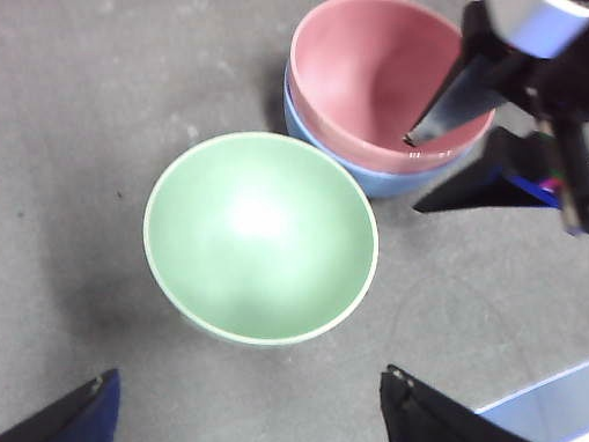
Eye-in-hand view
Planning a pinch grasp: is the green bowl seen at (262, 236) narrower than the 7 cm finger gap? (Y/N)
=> N
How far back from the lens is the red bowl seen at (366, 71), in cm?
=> 43.6 cm
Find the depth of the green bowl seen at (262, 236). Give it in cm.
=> 39.7 cm
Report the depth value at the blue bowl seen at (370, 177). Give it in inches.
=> 14.3 in
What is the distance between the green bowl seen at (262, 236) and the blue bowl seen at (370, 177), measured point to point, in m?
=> 0.090 m
